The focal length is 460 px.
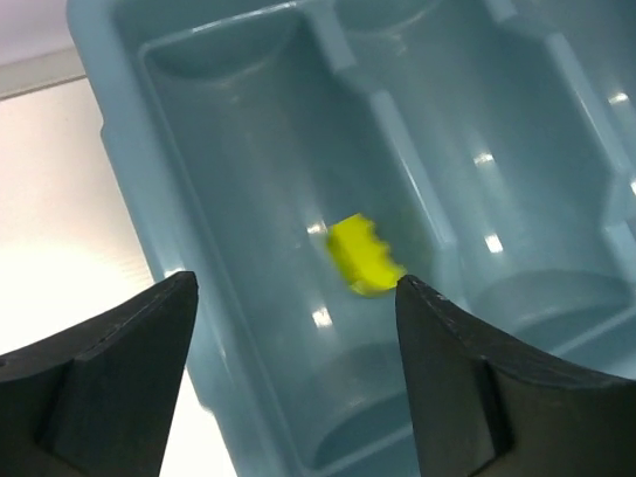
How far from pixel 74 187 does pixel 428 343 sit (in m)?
0.26

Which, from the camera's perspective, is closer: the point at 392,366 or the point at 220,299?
the point at 220,299

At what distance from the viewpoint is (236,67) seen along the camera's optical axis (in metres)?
0.29

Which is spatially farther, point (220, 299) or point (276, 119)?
point (276, 119)

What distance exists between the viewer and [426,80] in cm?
32.7

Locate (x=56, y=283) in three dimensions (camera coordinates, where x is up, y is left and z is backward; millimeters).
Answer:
(-27, 157, -270)

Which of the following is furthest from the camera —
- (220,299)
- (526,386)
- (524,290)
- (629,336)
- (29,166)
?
(524,290)

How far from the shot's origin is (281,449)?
0.639 feet

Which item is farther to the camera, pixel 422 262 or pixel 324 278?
pixel 324 278

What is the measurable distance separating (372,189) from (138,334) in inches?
8.19

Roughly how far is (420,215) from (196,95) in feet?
0.52

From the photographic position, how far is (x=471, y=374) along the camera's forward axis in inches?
3.04

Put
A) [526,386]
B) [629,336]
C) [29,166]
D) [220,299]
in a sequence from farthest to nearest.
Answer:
[29,166]
[629,336]
[220,299]
[526,386]

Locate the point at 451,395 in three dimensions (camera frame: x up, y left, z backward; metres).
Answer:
(-0.030, -0.026, -0.089)

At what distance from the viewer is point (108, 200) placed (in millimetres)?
284

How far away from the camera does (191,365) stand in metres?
0.19

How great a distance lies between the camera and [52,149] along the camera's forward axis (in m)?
0.28

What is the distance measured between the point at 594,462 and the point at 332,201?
0.26m

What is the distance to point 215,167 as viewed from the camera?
0.28 m

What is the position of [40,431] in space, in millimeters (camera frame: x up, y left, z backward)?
(-28, 41, -66)

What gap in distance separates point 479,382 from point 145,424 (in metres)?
0.08

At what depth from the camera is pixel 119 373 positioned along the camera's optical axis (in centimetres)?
9.2

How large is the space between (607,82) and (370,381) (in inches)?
11.52
